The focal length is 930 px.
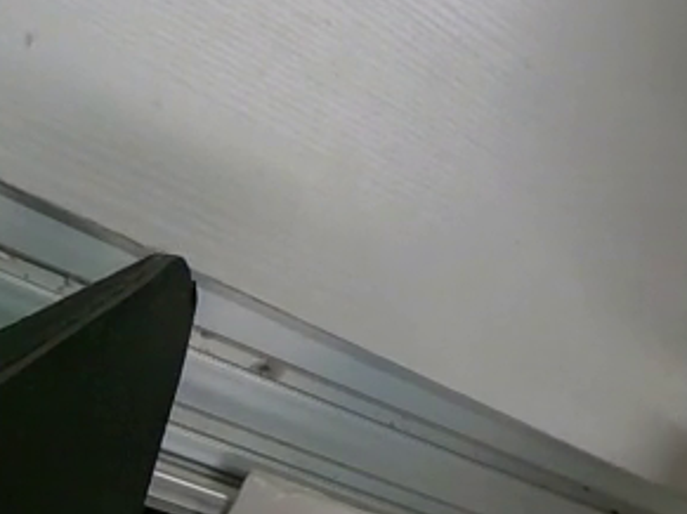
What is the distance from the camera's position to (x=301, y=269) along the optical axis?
359mm

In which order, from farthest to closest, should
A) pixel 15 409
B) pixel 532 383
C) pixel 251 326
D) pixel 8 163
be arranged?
pixel 532 383 > pixel 251 326 > pixel 8 163 > pixel 15 409

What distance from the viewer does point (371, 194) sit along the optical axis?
36.0 cm

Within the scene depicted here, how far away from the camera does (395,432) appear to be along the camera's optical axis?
0.38m

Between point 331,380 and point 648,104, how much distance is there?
0.574 ft

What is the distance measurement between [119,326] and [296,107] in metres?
0.23

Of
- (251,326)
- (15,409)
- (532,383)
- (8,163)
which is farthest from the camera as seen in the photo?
(532,383)

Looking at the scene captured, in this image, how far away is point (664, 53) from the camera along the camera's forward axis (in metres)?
0.38

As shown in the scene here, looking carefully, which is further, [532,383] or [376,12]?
[532,383]

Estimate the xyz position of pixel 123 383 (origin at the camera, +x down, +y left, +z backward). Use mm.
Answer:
(17, 29, -131)

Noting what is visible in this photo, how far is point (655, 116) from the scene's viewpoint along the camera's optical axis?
0.38 meters

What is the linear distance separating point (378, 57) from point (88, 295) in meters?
0.24

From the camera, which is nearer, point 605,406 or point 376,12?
point 376,12

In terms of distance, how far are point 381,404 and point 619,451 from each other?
114mm

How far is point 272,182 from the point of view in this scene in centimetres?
35.0

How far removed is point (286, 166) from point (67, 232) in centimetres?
7.9

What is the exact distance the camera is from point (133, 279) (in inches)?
5.44

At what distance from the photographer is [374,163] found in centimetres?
35.8

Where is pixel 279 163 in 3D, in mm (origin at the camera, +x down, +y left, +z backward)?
(-35, 23, -349)

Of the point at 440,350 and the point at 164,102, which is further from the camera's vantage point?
the point at 440,350

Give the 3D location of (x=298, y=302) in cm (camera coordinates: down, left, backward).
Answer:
(1.7, 1.6, -36.1)

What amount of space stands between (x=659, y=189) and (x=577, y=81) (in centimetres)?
6.2

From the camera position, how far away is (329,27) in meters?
0.34
